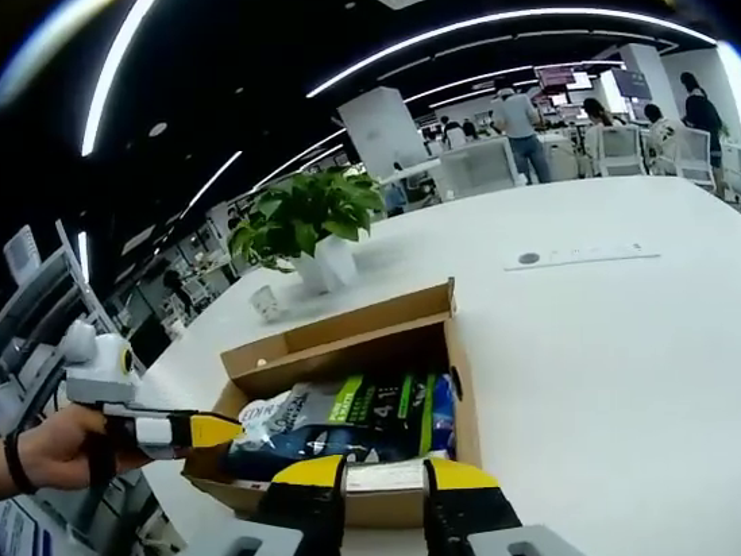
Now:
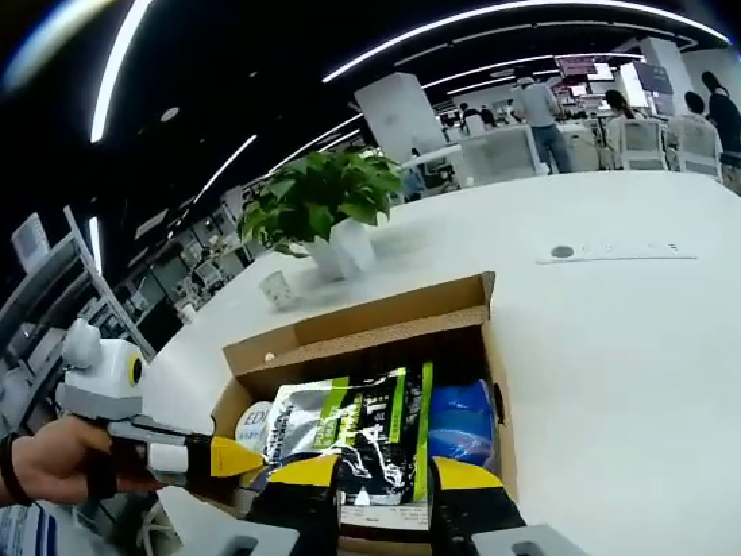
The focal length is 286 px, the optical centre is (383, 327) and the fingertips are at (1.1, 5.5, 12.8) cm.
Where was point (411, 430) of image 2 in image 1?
[391, 419]
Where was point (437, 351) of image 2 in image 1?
[407, 348]
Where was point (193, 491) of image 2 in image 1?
[191, 478]
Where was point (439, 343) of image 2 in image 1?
[407, 342]
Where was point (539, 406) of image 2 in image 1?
[501, 400]
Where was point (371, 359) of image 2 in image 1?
[352, 360]
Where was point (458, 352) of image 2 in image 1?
[424, 349]
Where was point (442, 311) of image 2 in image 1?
[414, 316]
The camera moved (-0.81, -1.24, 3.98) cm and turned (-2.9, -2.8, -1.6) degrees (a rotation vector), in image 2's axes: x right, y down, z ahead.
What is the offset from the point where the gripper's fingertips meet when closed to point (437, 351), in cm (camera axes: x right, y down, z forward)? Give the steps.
Same point in image 1: (407, 348)
Lens distortion: small
Corrected for the turn = (407, 348) rotated by (2.9, 2.8, 1.6) degrees = (421, 334)
Shift in y = 334 - 351 = -17 px
Pixels from centre = 334 - 327 = 7 px
Depth = (focal length * move down - pixels from centre * move ahead) / shift = (286 * (-1.24) - 7 * 3.98) / (-17) = (-354.64 - 27.86) / (-17) = -382.5 / (-17) = 22.5 cm
Right of the camera ≈ 4.4 cm
Down from the camera ≈ 1.9 cm
Offset = (right, down, depth) - fingertips = (4.4, 1.9, 22.5) - (1.1, 5.5, 12.8) = (3.3, -3.6, 9.7) cm
Would closing now pinch that exact spot? no
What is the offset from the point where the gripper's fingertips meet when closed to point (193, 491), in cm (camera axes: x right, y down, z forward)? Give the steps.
Same point in image 1: (191, 478)
Lens distortion: too large to triangulate
Estimated depth ≈ 18.2 cm
Right of the camera ≈ -16.9 cm
Down from the camera ≈ 14.7 cm
Offset = (right, down, depth) - fingertips = (-16.9, 14.7, 18.2) - (1.1, 5.5, 12.8) = (-18.0, 9.2, 5.4) cm
Would closing now pinch that exact spot? no
